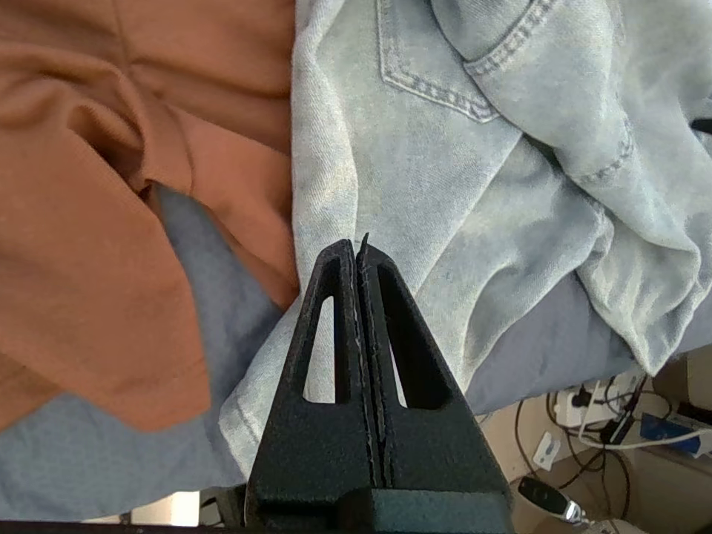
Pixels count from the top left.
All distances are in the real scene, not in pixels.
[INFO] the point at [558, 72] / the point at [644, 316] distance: 30 cm.
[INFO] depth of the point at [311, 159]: 26 cm.
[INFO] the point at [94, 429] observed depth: 25 cm.
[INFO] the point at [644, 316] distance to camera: 49 cm.
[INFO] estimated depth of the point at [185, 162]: 23 cm.
